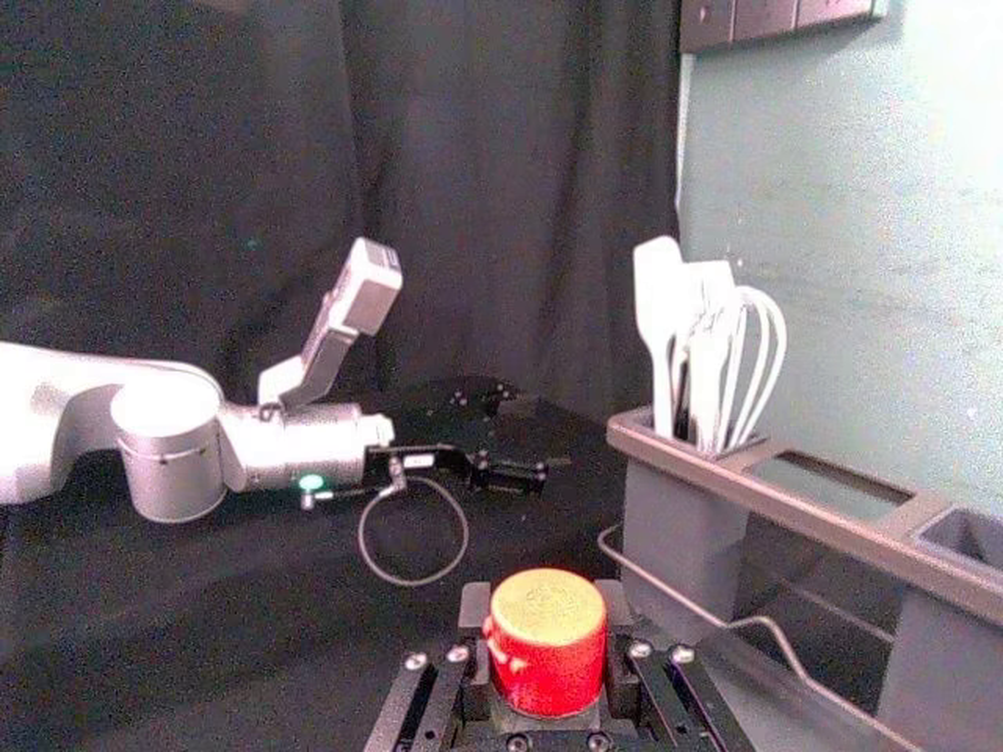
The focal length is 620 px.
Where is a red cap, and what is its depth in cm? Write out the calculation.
Location: (547, 641)
Endpoints: (545, 569), (545, 716)
Apparent size = 716 - 569 = 147 px
Real size ~ 2.7 cm
Depth = focal length * real size / apparent size = 620 * 2.7 / 147 = 11.4 cm
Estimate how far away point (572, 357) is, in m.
1.017
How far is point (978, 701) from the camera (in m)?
0.230
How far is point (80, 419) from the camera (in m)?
0.368
